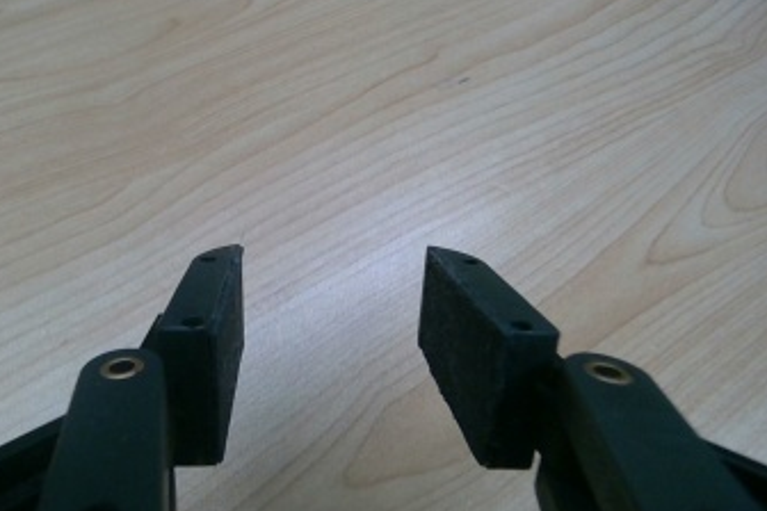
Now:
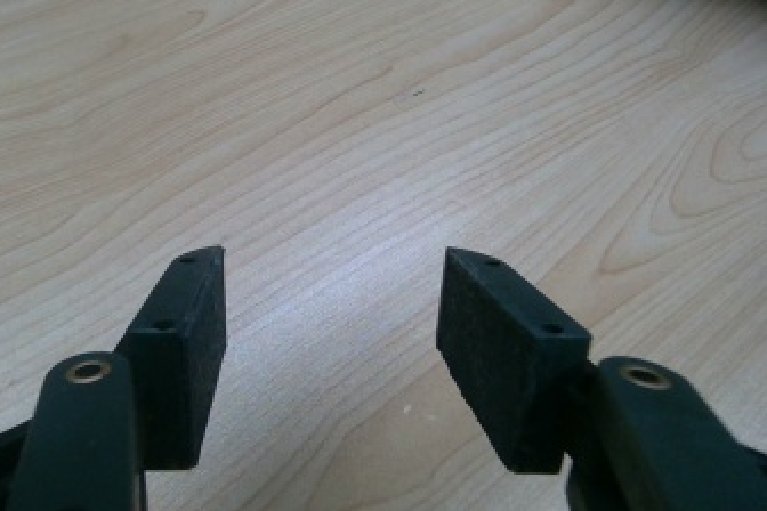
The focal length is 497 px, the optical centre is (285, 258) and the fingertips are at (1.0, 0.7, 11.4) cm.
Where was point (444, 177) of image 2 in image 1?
[488, 164]
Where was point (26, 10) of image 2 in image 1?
out of view
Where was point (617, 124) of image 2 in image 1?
[670, 115]
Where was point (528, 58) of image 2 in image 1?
[578, 48]
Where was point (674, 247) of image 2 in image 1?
[727, 240]
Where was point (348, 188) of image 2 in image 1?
[391, 171]
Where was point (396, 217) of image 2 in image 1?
[438, 201]
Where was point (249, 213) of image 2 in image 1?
[293, 191]
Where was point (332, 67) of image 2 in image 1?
[377, 53]
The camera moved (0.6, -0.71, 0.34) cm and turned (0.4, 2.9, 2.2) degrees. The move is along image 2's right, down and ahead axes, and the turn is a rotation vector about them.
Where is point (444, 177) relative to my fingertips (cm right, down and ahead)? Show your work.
In image 1: (488, 164)
Lens distortion: small, but the parallax is too slight for a reliable depth
Depth: about 19.6 cm
Right of the camera = (x - centre x) * depth / focal length = (444 - 285) * 19.6 / 497 = 6.3 cm
Down from the camera = (y - centre y) * depth / focal length = (177 - 258) * 19.6 / 497 = -3.2 cm
Offset = (right, down, depth) - fingertips = (6.3, -3.2, 19.6) - (1.0, 0.7, 11.4) = (5.3, -3.9, 8.2) cm
Between the fingers? no
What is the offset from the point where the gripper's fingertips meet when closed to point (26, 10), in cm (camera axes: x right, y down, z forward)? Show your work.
In image 1: out of view, so can't triangulate
Depth: about 26.0 cm
Right of the camera: about -13.7 cm
Down from the camera: about -13.1 cm
Offset = (right, down, depth) - fingertips = (-13.7, -13.1, 26.0) - (1.0, 0.7, 11.4) = (-14.7, -13.8, 14.6) cm
Between the fingers? no
